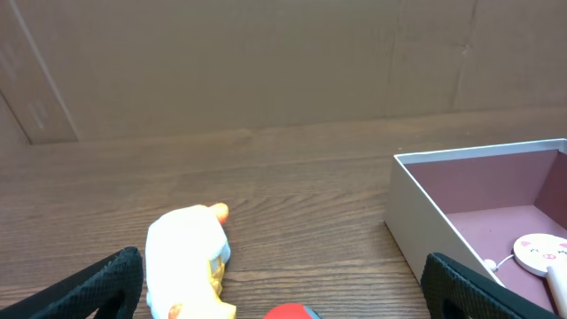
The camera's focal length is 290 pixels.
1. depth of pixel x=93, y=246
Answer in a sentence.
It's 34.4 cm away.
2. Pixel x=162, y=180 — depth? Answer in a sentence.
I'd say 46.3 cm.
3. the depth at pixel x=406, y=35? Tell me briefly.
Around 53.7 cm.
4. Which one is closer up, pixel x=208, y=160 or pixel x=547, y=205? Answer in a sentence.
That would be pixel x=547, y=205.
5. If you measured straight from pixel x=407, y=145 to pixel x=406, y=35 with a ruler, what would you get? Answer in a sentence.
That's roughly 21.2 cm.
